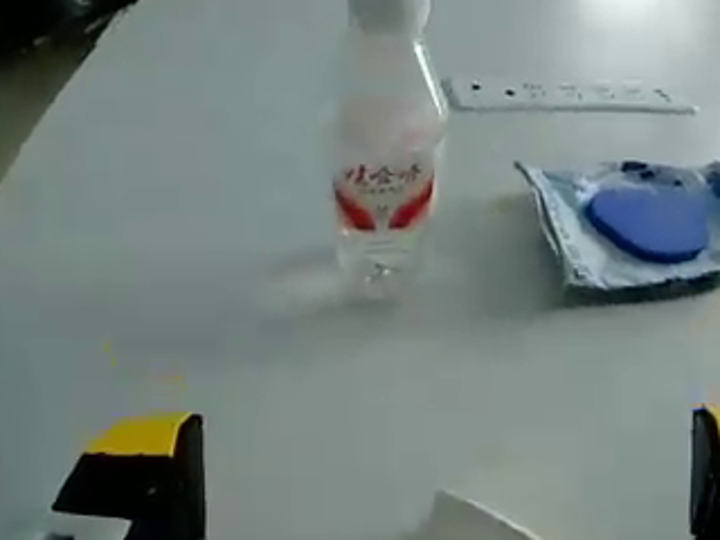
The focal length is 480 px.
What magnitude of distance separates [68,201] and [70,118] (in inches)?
5.69

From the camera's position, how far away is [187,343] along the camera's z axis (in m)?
0.27

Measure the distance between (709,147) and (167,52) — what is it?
24.50 inches

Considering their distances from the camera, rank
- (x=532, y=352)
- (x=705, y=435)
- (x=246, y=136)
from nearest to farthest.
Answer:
(x=705, y=435)
(x=532, y=352)
(x=246, y=136)

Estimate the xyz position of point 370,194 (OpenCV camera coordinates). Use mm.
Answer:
(4, -33, 208)

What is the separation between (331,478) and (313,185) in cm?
20.8

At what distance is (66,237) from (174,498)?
1.021ft

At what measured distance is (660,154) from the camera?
364mm

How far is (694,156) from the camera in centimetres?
36.3

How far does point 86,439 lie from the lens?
0.741ft

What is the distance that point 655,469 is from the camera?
0.657 feet

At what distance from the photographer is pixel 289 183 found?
34.7 centimetres

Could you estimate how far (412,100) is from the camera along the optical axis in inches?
7.17

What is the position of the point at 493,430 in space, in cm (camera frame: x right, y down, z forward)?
(6.5, 8.3, 22.6)

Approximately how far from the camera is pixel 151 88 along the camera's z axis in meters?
0.45

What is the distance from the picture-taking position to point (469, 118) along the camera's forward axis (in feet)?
1.30

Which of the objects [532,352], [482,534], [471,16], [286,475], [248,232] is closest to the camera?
[482,534]

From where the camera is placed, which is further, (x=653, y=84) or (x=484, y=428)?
(x=653, y=84)

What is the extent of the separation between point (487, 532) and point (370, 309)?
156mm

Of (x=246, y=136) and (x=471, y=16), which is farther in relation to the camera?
(x=471, y=16)

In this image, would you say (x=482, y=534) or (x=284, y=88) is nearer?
(x=482, y=534)

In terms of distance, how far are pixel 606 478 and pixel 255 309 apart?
215 mm

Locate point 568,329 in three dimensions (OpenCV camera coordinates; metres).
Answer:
(0.120, 0.038, 0.260)
